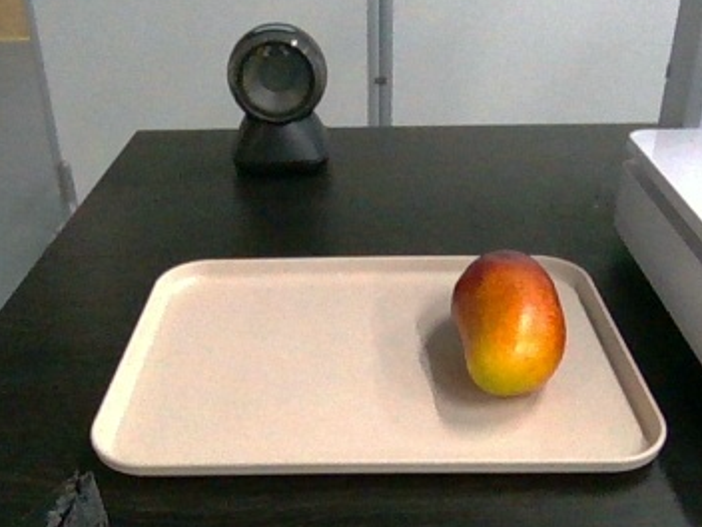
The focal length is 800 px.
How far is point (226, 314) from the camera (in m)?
0.547
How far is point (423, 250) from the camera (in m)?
0.624
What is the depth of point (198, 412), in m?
0.455
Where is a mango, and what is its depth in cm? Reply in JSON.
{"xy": [507, 322], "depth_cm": 43.6}
